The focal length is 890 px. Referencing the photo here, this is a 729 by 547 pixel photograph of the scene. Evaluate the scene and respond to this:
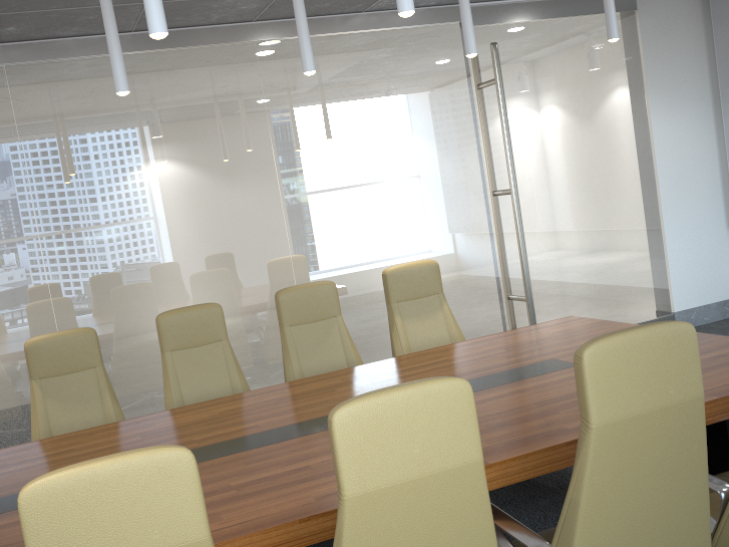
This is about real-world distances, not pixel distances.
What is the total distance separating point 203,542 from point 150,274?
5.29m

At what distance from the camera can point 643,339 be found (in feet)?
8.99

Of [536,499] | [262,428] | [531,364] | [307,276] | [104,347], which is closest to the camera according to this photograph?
[262,428]

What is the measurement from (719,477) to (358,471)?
2.24m

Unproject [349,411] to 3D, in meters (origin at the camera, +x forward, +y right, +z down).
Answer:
(2.41, -0.04, 0.37)

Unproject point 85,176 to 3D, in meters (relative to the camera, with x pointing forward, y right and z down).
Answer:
(7.14, -2.23, -0.78)

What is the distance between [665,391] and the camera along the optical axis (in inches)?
109

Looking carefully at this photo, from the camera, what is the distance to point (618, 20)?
8912 millimetres

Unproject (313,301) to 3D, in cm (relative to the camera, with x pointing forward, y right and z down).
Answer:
(598, -34, 19)

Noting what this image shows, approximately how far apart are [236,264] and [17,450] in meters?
3.13

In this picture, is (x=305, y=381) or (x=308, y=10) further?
(x=308, y=10)

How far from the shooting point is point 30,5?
5.92 meters

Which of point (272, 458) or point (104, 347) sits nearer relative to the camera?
point (272, 458)

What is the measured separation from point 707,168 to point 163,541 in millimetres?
8420

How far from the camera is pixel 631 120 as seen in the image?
9010mm

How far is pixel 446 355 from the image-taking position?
539 centimetres

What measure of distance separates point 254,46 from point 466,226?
2523 millimetres

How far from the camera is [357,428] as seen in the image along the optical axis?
241 cm

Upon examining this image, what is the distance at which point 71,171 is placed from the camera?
711 cm

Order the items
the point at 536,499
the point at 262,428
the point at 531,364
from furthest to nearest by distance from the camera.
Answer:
the point at 536,499 → the point at 531,364 → the point at 262,428

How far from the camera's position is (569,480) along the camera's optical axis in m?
5.47

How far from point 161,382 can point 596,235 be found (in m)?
4.47
